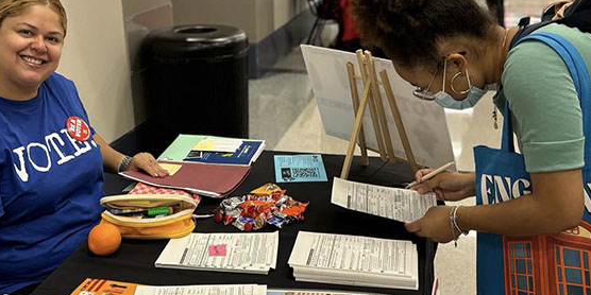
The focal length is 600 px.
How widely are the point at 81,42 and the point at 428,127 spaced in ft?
5.95

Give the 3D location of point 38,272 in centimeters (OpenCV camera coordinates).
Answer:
(-66, 32, 153)

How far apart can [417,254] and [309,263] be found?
0.25 metres

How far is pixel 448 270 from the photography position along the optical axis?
8.73 ft

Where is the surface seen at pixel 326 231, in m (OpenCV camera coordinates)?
(0.08, 0.21, 1.48)

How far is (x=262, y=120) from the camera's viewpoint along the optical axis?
4.65 m

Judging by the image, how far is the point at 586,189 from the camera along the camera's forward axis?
46.3 inches

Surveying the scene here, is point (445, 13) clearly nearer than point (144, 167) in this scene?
Yes

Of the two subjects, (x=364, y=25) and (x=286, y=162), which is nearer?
(x=364, y=25)

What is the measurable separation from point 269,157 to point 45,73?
767 millimetres

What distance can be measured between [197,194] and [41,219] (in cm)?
41

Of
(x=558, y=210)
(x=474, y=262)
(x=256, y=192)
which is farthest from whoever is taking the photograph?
(x=474, y=262)

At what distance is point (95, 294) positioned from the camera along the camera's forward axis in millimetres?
1219

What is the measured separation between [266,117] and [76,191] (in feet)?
10.3

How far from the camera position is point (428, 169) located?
5.67 ft

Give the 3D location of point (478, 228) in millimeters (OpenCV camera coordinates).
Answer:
(385, 170, 1280)

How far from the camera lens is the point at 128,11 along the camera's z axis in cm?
324

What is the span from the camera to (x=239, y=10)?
5659 mm

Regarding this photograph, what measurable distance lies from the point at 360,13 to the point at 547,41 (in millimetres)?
379

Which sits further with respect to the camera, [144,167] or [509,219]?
[144,167]

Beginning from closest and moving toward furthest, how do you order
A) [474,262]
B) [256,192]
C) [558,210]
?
[558,210] < [256,192] < [474,262]

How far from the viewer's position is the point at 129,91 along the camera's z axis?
129 inches

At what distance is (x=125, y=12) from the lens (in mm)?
3220
